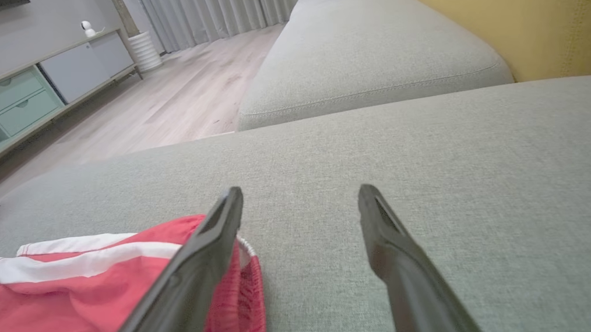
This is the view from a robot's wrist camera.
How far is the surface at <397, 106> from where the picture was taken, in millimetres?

Maybe 386 mm.

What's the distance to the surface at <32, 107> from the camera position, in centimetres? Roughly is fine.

Estimated at 182 cm.

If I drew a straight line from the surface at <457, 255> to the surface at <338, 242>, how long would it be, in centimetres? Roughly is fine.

The distance is about 8 cm.

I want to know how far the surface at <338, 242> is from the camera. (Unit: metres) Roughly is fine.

Roughly 0.22 m.

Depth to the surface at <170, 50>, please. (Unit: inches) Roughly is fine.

Its depth is about 148 in.

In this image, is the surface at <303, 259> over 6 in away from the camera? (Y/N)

Y

